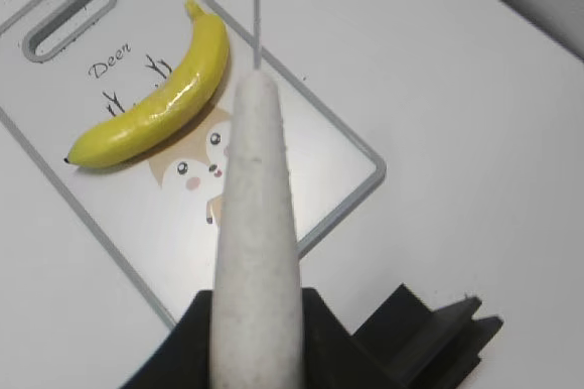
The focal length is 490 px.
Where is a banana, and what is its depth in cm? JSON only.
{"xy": [137, 130], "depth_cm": 41.8}
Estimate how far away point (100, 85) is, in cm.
46.7
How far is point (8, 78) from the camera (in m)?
0.48
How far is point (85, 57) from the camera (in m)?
0.48
